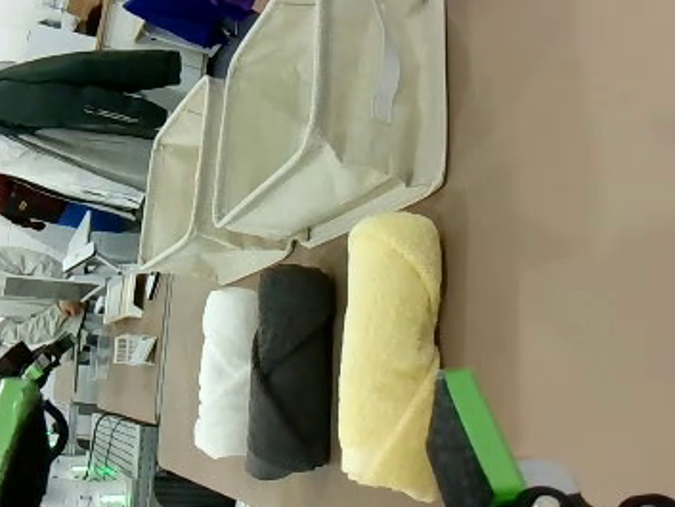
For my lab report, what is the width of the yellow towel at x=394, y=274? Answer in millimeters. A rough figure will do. The real width of the yellow towel at x=394, y=274 is roughly 76 mm.
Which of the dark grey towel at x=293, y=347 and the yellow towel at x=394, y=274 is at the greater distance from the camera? Ranking the dark grey towel at x=293, y=347 and the yellow towel at x=394, y=274 by depth, the farther comes out as the dark grey towel.
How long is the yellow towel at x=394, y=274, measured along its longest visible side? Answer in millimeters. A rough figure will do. Measured along its longest side, the yellow towel at x=394, y=274 is about 215 mm.
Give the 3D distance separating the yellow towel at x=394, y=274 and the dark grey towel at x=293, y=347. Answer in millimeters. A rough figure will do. In the real scene, the yellow towel at x=394, y=274 and the dark grey towel at x=293, y=347 are separated by 184 mm, point to point.
